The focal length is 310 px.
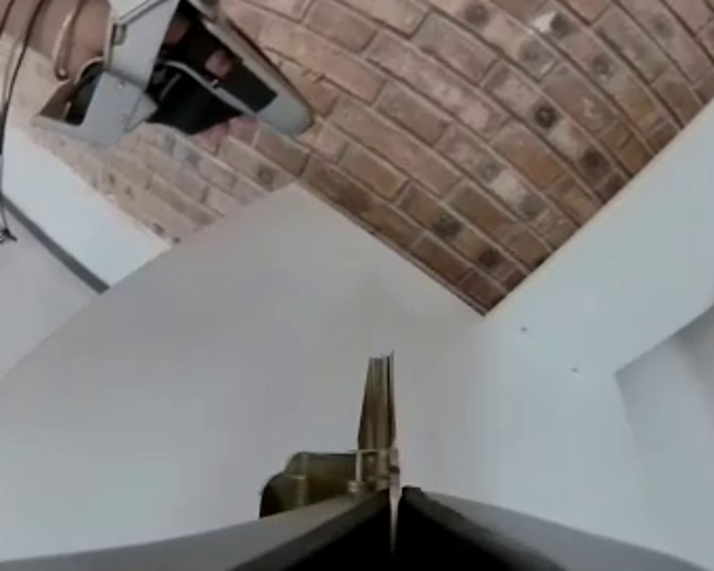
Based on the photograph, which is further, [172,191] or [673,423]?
[172,191]

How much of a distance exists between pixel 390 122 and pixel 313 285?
31.6 centimetres

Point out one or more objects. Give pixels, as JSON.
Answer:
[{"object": "thin blade", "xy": [377, 410]}]

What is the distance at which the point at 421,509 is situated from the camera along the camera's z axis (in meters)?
0.08

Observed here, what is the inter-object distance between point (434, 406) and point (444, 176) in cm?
37.3

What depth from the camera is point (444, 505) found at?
0.08 metres

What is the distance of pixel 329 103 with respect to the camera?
50.6 centimetres

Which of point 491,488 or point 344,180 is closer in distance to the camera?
point 491,488

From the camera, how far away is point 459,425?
0.29 meters

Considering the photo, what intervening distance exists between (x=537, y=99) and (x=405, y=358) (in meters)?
0.41

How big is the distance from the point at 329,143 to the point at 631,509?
71.4cm

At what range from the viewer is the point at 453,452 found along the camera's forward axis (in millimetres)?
261

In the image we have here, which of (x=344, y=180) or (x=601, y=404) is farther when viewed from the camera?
(x=344, y=180)

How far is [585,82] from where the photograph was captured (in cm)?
35.2

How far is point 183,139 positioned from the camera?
0.63m

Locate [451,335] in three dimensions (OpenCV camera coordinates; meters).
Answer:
(0.121, 0.064, 0.390)

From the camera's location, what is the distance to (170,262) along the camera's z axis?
0.27m

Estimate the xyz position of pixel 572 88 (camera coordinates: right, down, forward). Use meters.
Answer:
(0.293, -0.295, 0.363)
